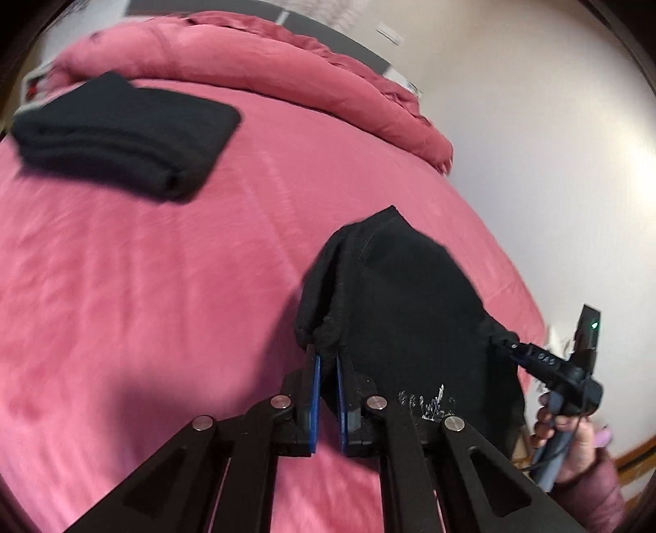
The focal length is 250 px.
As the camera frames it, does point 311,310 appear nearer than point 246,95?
Yes

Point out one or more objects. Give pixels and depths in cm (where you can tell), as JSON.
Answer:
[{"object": "folded black garment", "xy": [123, 131]}, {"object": "pink bed", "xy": [144, 287], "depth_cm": 16.1}, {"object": "rolled pink duvet", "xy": [254, 70]}]

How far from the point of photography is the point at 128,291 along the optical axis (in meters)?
0.152

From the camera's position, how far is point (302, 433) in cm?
6.4

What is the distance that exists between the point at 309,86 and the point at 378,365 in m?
0.728

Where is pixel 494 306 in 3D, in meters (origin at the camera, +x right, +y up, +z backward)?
(0.396, -0.050, -0.503)

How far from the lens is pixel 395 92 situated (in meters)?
0.811

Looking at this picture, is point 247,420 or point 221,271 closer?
point 247,420

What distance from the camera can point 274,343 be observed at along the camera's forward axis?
0.654 ft

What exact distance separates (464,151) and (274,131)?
169.1 centimetres

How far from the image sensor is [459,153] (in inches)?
59.10

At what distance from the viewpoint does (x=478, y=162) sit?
4.593 feet

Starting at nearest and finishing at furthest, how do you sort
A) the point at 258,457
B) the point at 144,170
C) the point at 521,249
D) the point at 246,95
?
the point at 258,457 → the point at 144,170 → the point at 246,95 → the point at 521,249

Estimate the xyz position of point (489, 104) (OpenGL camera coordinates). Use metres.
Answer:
(1.191, 1.335, -1.197)

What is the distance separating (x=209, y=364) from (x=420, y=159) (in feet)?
3.695

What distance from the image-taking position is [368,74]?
2.537 feet

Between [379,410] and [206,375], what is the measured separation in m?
0.138

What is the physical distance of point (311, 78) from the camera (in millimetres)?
527
